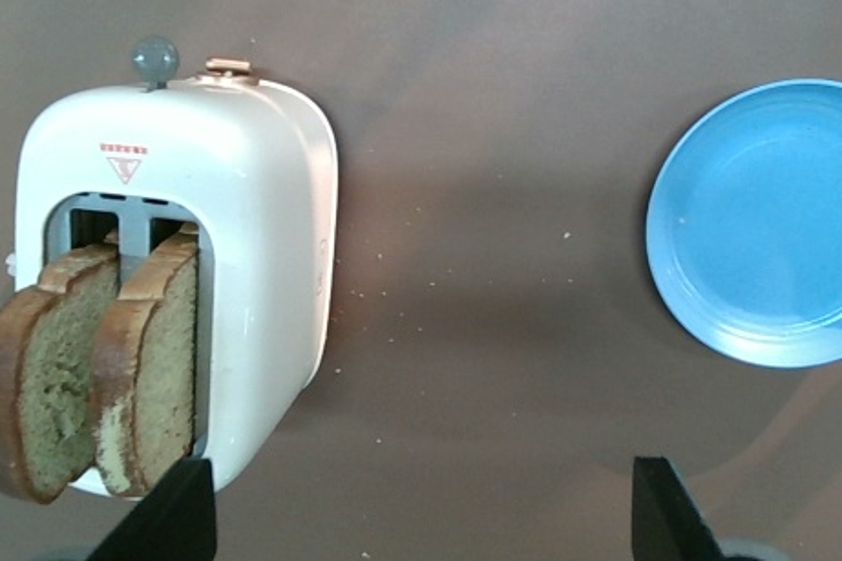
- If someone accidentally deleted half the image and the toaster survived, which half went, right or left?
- Right.
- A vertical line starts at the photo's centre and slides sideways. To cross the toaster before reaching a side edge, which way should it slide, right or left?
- Left.
